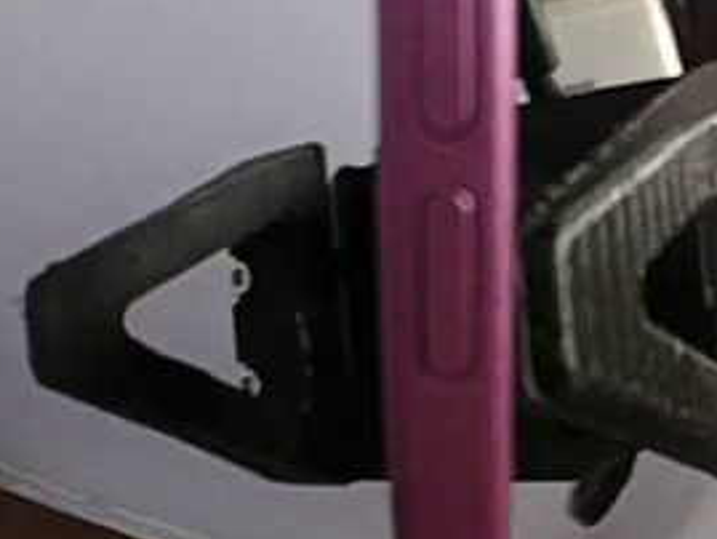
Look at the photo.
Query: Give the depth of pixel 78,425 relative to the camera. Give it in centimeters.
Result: 85.1 centimeters
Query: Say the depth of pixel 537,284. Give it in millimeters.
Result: 77 millimeters
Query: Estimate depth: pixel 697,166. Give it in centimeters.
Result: 9.8 centimeters
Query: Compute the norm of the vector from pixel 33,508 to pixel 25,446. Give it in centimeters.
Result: 9.5 centimeters
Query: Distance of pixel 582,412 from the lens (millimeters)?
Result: 80 millimeters
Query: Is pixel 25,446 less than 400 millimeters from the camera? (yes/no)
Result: No
